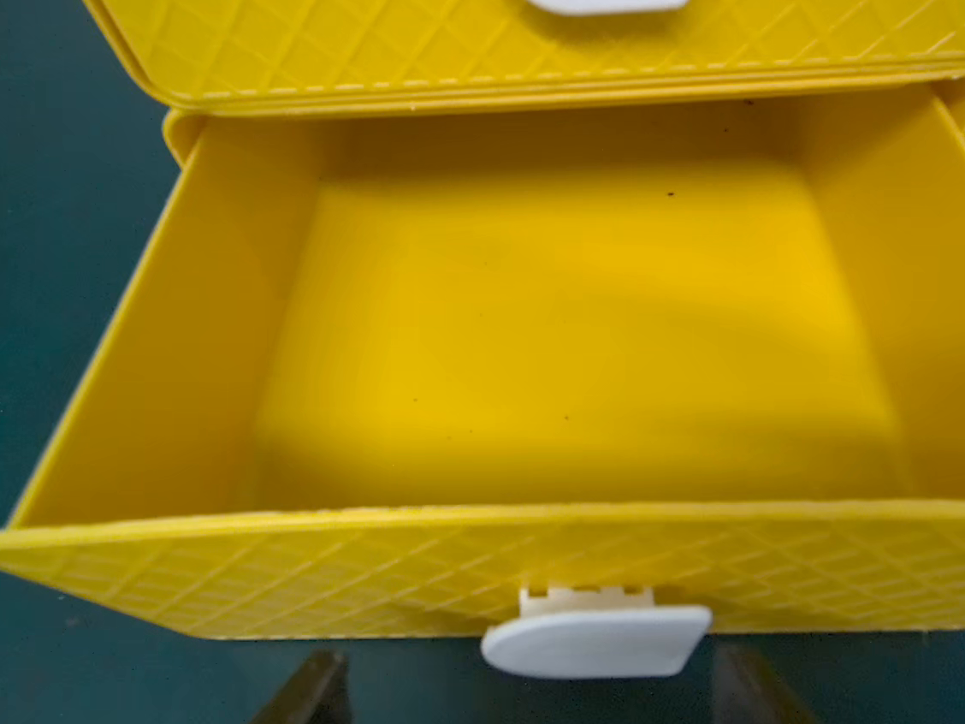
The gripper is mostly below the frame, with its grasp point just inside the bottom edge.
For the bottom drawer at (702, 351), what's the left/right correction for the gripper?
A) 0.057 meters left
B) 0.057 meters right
B)
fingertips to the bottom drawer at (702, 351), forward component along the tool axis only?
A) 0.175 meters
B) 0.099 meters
B)
